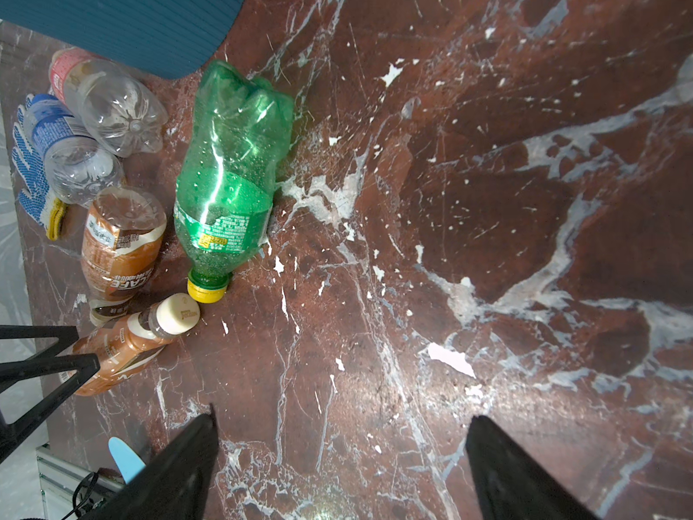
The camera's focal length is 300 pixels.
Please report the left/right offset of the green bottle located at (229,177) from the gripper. 6.2 cm to the left.
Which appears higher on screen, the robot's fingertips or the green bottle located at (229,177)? The green bottle located at (229,177).
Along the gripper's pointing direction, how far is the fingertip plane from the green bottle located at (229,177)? 11.4 cm.
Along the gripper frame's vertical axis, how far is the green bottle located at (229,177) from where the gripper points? 5.0 cm up.
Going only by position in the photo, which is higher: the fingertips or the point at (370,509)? The fingertips.
